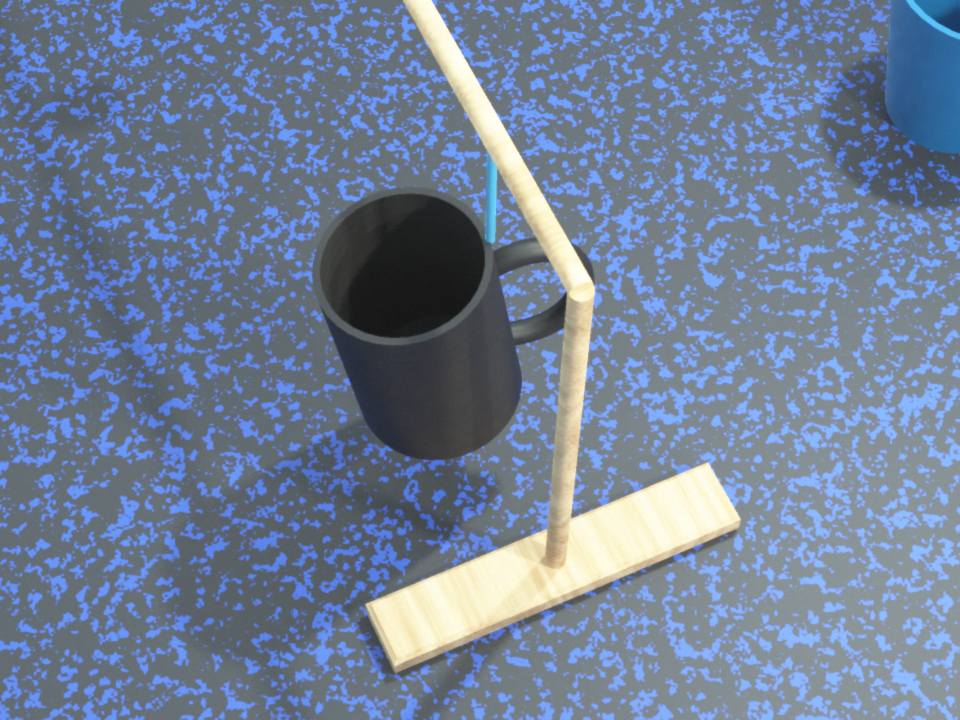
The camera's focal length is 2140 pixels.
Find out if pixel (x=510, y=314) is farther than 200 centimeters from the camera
nope
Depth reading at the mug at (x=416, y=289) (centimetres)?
87.6 centimeters
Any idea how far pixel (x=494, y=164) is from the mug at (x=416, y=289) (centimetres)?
13.1 centimeters
